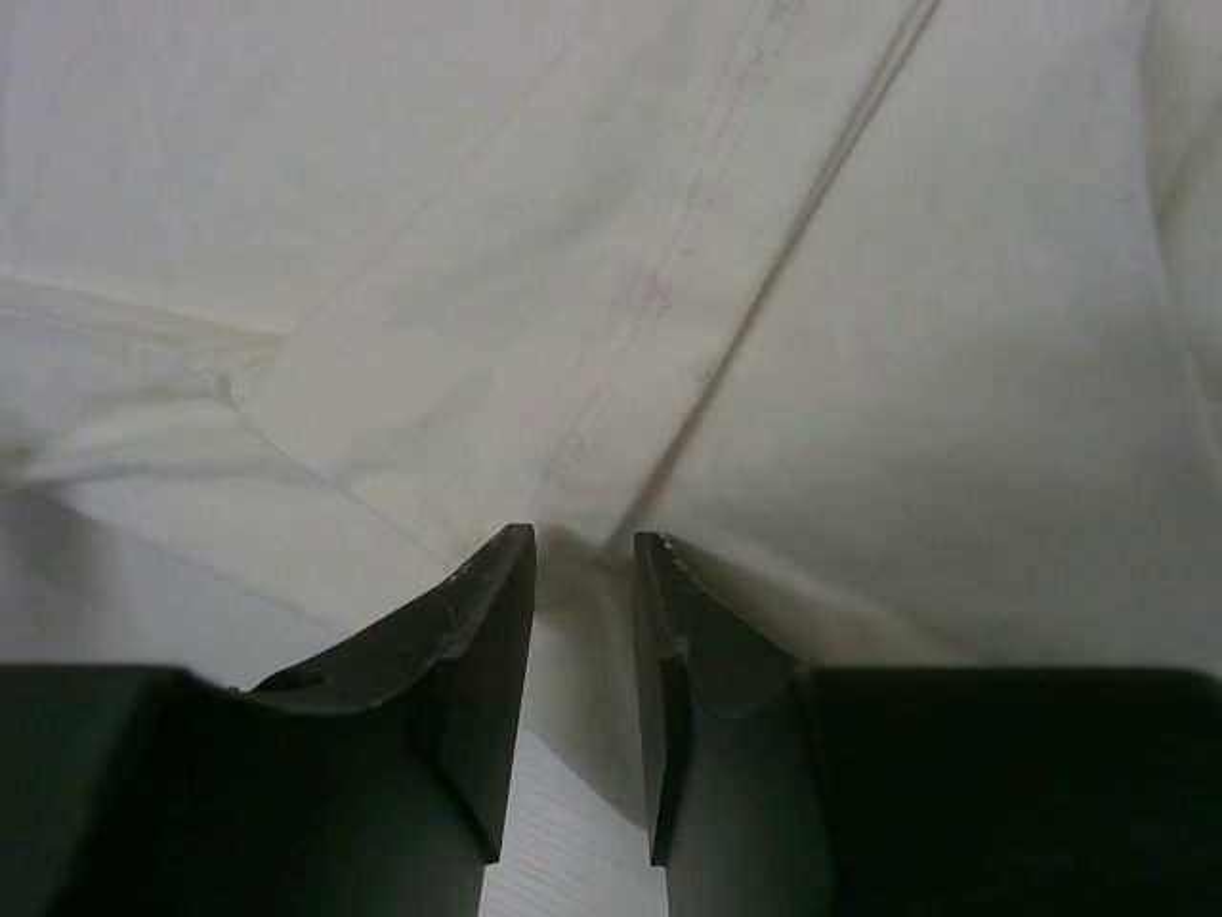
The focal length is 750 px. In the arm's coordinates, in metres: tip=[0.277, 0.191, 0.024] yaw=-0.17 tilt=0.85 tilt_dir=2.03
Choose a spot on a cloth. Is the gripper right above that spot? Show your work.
Cloth: at (829, 291)
Where the gripper would land: (597, 545)
Offset right in the picture ≈ 0.044 m
Offset up in the picture ≈ 0.051 m
Picture right, in the arm's axes = (cos(yaw), sin(yaw)) = (cos(-0.17), sin(-0.17)) = (0.986, -0.169)
Picture up, in the arm's axes = (-sin(yaw), cos(yaw)) = (0.169, 0.986)
Move = offset right × picture right + offset up × picture up = 0.044 × (0.986, -0.169) + 0.051 × (0.169, 0.986) = (0.052, 0.043) m
New position = tip + move = (0.277, 0.191) + (0.052, 0.043) = (0.329, 0.234) m
Length of the move = √(0.052² + 0.043²) = 0.067 m
Lined up (within 0.02 m)? 0.067 ≥ 0.02, so no
